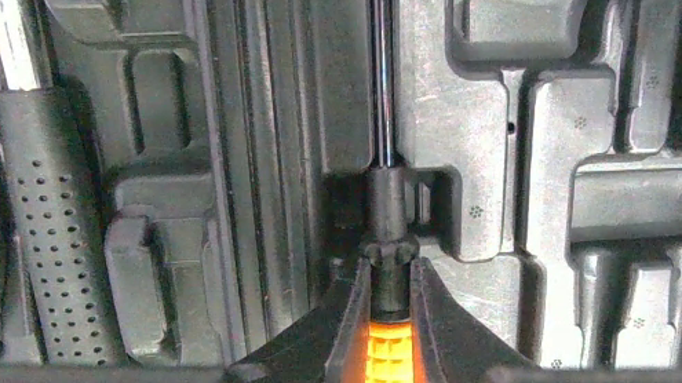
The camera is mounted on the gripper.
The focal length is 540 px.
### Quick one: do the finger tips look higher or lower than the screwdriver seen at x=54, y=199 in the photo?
lower

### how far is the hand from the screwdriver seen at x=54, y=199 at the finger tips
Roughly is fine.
9 centimeters

